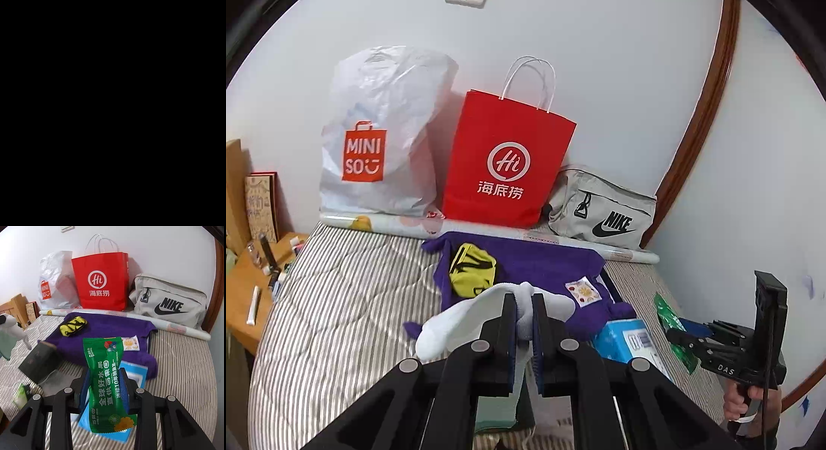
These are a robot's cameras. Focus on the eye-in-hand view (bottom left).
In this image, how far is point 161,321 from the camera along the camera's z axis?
37.0cm

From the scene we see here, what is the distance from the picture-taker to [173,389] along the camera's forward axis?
21.9 cm

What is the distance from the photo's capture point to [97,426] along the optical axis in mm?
78

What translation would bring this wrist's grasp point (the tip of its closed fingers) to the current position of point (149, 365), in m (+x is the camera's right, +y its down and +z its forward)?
(0.098, 0.021, 0.109)

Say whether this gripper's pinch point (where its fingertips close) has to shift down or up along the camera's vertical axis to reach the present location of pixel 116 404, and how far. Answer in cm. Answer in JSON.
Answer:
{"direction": "down", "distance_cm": 2.6}

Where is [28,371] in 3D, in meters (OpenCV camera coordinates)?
(-0.213, 0.082, 0.197)

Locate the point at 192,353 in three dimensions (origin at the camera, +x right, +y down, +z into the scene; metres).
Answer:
(0.290, 0.051, 0.296)

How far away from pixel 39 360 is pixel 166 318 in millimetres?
450

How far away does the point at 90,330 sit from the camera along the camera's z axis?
393 millimetres

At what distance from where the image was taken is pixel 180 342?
0.337 metres

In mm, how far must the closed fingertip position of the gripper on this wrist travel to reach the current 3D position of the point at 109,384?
22

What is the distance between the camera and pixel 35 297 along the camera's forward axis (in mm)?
689

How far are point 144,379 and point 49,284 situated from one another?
0.543 m

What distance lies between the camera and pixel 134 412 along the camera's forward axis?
64 millimetres

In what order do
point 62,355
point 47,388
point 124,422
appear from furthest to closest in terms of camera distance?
point 62,355 > point 47,388 > point 124,422

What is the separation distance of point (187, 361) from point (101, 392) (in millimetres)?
311

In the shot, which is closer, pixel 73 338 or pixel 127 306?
pixel 73 338

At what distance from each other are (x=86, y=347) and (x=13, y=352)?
0.459 meters

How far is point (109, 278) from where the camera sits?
38.4cm

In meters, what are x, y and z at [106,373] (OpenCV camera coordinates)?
(-0.006, 0.041, 0.116)

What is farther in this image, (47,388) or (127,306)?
(127,306)

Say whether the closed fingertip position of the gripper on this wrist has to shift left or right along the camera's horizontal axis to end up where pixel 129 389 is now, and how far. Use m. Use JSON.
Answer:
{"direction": "right", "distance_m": 0.023}

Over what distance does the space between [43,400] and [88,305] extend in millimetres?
502

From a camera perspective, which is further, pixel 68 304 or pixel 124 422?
pixel 68 304

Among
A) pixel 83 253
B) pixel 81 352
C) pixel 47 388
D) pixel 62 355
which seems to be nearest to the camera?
pixel 47 388

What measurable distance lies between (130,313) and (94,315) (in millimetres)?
146

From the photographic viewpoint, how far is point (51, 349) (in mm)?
256
